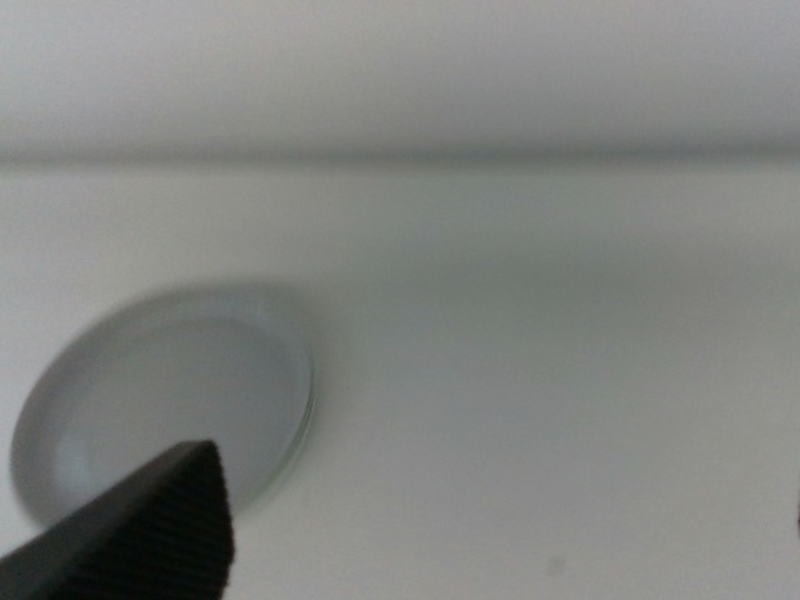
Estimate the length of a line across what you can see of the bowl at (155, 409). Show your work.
Actual span ~ 19.4 cm
Edges: (21, 414), (312, 391)
Apparent span = sqrt((312 - 21)**2 + (414 - 391)**2) = 292 px
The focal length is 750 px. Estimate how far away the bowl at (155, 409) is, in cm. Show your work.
Distance from the camera = focal length * actual span / apparent span = 750 * 19.4 / 292 = 49.8 cm
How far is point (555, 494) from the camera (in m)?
0.444
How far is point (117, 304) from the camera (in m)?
0.569
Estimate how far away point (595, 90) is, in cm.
64.6
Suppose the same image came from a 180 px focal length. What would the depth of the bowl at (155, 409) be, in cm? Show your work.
Distance from the camera = focal length * actual span / apparent span = 180 * 19.4 / 292 = 12.0 cm
